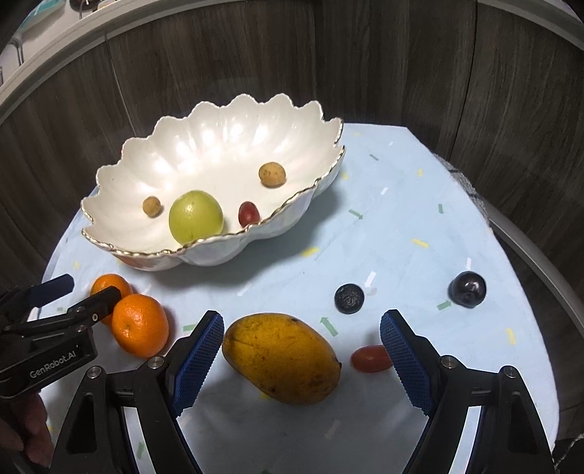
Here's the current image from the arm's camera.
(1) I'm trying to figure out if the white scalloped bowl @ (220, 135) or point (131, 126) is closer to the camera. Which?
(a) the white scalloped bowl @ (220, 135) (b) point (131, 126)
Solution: a
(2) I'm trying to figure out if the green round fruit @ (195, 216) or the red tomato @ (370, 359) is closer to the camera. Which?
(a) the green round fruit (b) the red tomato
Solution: b
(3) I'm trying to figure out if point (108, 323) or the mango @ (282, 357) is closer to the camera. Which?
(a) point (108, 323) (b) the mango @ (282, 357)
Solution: b
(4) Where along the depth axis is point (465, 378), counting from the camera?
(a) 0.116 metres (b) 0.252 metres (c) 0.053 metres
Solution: c
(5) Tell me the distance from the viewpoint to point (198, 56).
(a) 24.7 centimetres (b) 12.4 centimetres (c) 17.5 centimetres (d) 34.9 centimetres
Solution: d
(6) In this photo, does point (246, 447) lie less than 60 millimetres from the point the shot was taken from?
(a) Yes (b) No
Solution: b
